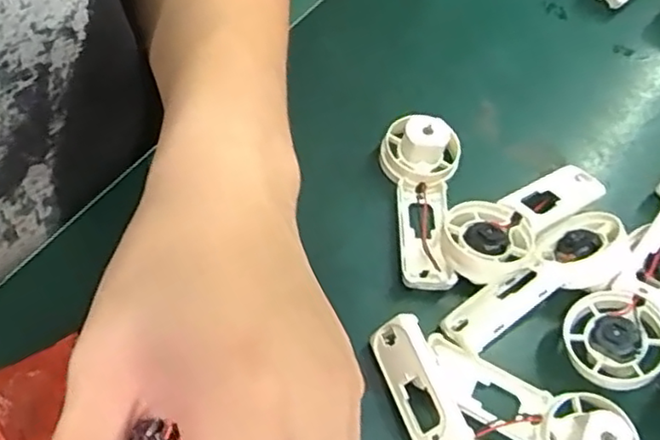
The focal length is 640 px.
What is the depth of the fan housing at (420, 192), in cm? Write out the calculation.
Opposite edges: (420, 114), (420, 290)
True size ≈ 8.6 cm
Size in pixels = 290 - 114 = 176 px
Depth = focal length × true size / size in pixels = 640 × 8.6 / 176 = 31.3 cm
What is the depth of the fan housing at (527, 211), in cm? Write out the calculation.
Opposite edges: (443, 249), (605, 192)
True size ≈ 8.1 cm
Size in pixels = √((605 - 443)² + (249 - 192)²) = 172 px
Depth = focal length × true size / size in pixels = 640 × 8.1 / 172 = 30.1 cm
